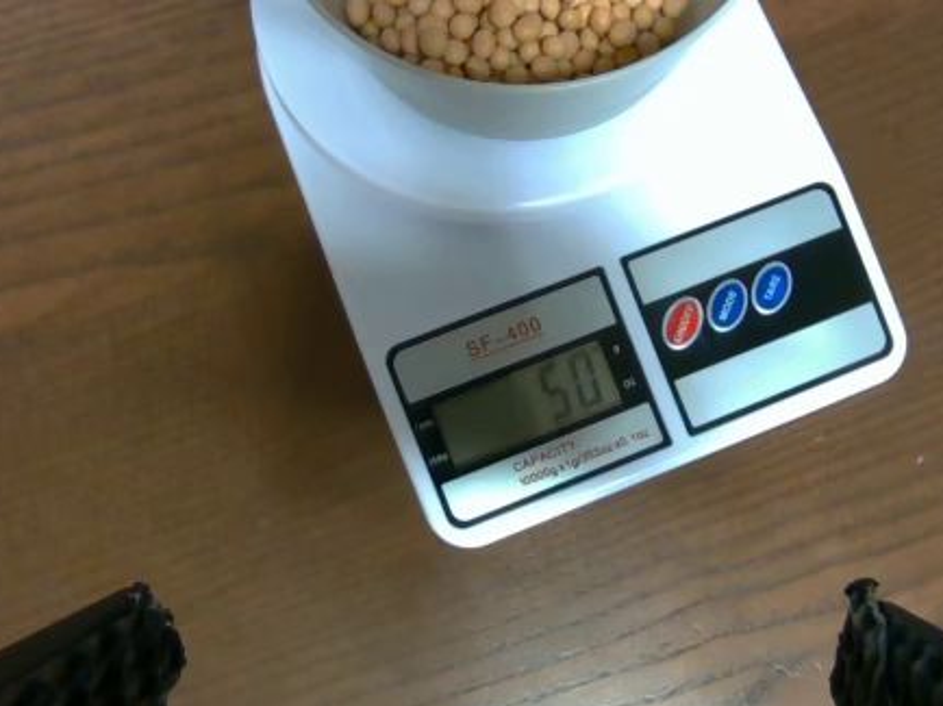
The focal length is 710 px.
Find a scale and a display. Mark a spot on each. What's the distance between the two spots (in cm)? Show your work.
Scale: at (615, 292), depth ≈ 20.7 cm
Display: at (557, 392), depth ≈ 20.4 cm
Offset across the image ≈ 3.4 cm
Depth offset = 20.7 - 20.4 = 0.3 cm
Distance = sqrt(offset across the image^2 + depth offset^2) = sqrt(3.4^2 + 0.3^2) = 3.4 cm
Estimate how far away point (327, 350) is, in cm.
22.1
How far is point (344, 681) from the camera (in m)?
0.208
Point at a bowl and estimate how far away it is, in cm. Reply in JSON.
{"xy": [494, 109], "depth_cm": 17.1}
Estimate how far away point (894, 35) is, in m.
0.241
